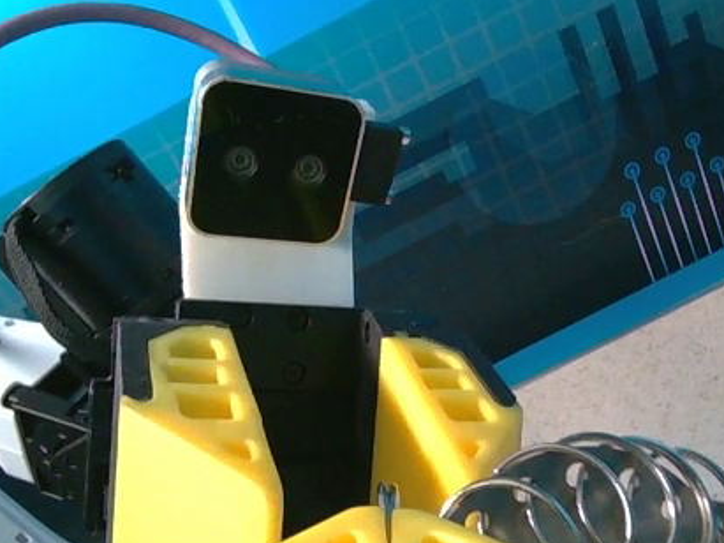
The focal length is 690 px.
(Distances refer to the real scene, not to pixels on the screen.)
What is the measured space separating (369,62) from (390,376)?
56.3 centimetres

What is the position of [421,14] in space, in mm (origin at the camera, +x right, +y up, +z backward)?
(59, 250, -675)

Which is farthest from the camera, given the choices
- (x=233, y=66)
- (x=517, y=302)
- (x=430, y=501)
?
(x=517, y=302)

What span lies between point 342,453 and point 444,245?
1.858 ft

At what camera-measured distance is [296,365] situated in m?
0.191

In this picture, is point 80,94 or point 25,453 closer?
point 25,453

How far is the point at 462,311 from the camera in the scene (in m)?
0.774

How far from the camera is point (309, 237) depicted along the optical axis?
0.636 ft

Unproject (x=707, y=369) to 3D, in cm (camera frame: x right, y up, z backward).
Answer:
(31.1, -8.8, -60.8)

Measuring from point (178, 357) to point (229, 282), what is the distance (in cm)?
4.2

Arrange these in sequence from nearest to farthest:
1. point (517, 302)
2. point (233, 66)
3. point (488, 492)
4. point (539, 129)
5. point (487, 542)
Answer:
point (487, 542) → point (488, 492) → point (233, 66) → point (539, 129) → point (517, 302)

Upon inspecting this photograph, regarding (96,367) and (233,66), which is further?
(96,367)

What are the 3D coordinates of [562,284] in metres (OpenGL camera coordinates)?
(0.228, -0.015, -0.779)

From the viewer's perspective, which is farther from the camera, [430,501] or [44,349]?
[44,349]

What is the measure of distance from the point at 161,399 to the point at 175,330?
3.2 cm

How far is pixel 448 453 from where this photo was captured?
135mm

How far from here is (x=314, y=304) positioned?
0.199m

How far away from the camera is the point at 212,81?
0.557 feet

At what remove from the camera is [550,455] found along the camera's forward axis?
0.377ft

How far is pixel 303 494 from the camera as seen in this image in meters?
0.191

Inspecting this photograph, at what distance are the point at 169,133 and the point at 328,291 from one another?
533mm

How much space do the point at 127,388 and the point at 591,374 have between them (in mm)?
619

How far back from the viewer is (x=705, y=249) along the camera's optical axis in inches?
30.93
